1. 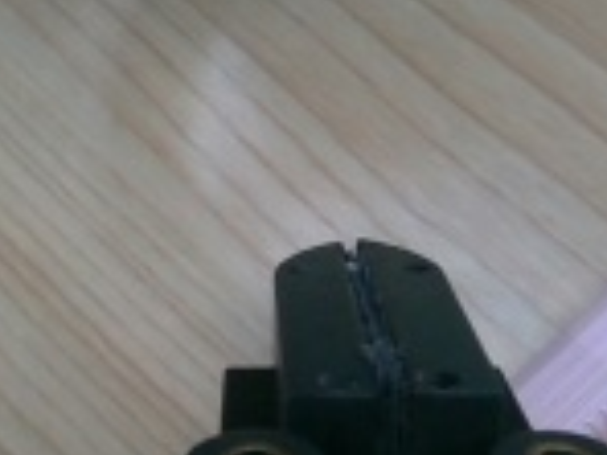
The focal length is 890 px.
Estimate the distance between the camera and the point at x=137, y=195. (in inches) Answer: 5.1
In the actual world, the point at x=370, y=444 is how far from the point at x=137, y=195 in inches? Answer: 2.7
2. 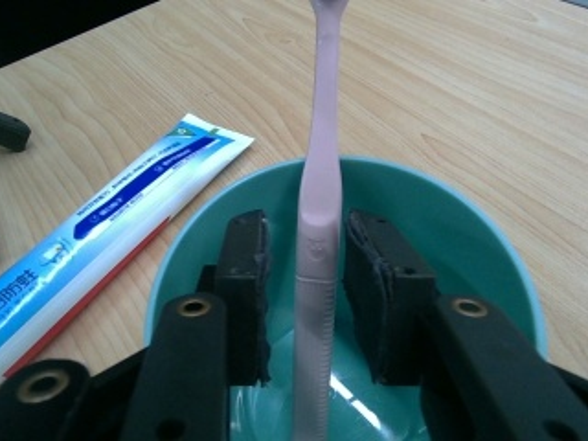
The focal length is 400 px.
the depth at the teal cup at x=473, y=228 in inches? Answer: 4.1
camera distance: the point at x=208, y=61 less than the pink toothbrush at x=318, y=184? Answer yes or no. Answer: no
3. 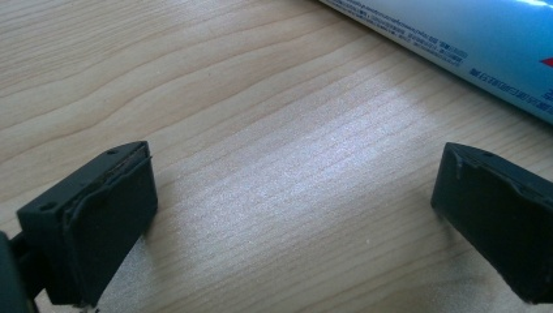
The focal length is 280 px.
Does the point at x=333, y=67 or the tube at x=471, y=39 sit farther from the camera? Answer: point at x=333, y=67
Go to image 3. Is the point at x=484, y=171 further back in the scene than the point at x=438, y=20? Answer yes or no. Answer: no
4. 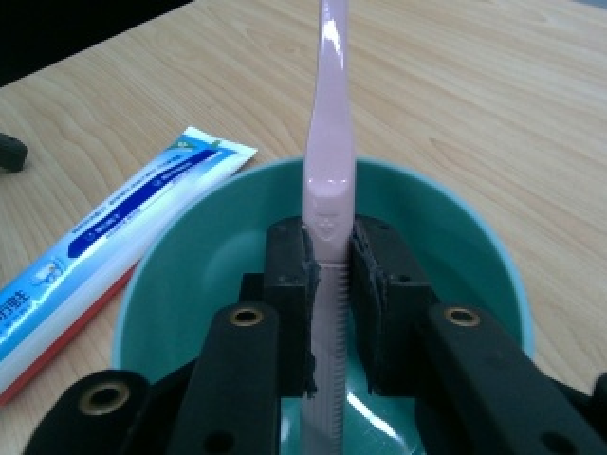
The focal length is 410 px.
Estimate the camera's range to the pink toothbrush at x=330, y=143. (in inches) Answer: 3.8
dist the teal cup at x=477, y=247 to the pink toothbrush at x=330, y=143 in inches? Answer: 1.7
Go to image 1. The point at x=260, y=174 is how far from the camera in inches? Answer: 5.1
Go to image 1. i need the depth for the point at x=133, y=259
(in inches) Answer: 4.9
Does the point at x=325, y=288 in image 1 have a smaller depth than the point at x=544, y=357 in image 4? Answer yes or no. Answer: yes
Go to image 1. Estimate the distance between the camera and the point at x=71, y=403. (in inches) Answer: 4.6
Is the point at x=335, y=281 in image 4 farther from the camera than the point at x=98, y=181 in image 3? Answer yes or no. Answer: yes
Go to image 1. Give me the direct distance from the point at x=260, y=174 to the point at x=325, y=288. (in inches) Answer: 1.6
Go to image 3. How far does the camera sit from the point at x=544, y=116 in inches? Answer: 4.1
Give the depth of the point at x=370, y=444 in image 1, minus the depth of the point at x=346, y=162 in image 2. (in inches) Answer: -1.3
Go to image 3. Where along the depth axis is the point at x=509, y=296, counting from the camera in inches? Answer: 3.5
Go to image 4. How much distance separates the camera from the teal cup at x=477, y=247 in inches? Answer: 3.9
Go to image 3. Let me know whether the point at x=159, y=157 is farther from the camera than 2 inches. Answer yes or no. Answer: yes
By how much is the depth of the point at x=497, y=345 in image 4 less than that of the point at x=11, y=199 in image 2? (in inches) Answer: 7.6
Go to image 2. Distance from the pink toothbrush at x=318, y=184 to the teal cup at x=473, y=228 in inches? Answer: 1.7
